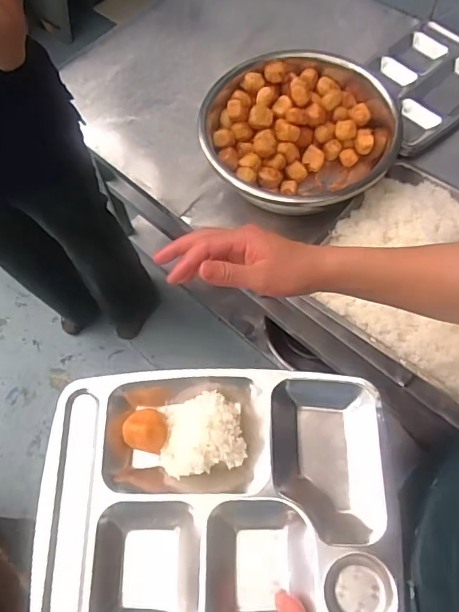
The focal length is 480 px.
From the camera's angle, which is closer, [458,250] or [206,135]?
[458,250]

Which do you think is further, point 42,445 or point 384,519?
point 42,445

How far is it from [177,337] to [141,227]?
0.42m

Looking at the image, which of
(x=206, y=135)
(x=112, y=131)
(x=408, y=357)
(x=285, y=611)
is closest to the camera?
(x=285, y=611)

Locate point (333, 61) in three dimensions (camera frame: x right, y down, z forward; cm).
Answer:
(22.2, -51.8, 99.8)

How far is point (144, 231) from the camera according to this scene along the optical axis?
1.72 metres

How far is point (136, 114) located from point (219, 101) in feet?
0.75

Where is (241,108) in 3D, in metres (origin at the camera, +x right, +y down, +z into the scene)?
(0.026, -0.405, 0.972)

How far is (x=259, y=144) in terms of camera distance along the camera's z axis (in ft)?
3.14

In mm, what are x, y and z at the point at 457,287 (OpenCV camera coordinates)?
(215, -18, 445)

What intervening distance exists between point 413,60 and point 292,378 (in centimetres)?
98.0

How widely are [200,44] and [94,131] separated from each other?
1.186 ft

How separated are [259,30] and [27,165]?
0.73 m

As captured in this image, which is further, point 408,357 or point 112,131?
point 112,131

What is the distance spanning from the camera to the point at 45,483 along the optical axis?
48.6 centimetres

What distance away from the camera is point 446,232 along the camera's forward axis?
0.86 m

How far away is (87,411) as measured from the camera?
0.51 meters

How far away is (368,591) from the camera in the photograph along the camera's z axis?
1.462 ft

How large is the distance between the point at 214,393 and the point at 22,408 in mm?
1231

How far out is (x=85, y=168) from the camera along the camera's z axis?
1.04m

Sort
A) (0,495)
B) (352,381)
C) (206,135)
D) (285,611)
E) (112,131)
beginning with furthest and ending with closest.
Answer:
(0,495)
(112,131)
(206,135)
(352,381)
(285,611)

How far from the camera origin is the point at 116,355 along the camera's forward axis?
5.161 feet

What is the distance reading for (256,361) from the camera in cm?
153.6
